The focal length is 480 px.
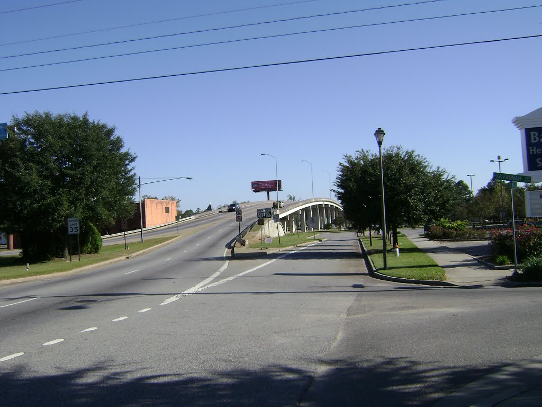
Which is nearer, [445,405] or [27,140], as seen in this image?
[445,405]

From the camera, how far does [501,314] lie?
9.45 metres

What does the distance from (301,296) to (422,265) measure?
9.04m

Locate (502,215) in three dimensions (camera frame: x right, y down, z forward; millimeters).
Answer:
(28560, 1534, 59188)

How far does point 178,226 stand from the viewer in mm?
70125

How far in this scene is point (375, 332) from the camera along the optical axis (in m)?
8.69

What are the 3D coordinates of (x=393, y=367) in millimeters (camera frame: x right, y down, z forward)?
(1638, 2199, 6441)

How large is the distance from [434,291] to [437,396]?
8.95 meters

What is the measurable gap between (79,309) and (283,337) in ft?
20.2

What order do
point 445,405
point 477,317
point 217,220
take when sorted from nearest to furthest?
point 445,405 < point 477,317 < point 217,220

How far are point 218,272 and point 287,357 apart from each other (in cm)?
1534

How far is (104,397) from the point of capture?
5.50m

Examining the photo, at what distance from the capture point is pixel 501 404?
193 inches

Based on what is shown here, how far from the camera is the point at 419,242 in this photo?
43125 mm

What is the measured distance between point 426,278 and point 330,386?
11.7m

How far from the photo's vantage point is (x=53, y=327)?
9.77 m

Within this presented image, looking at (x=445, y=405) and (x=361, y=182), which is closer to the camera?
(x=445, y=405)

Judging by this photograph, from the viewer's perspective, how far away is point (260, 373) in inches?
247

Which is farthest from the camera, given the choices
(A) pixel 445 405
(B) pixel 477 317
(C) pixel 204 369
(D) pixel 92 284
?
(D) pixel 92 284

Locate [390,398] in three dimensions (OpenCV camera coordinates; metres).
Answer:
(1.33, 2.16, 5.32)

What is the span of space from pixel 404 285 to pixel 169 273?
446 inches

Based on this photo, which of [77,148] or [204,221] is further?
[204,221]

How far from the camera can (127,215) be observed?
153 ft
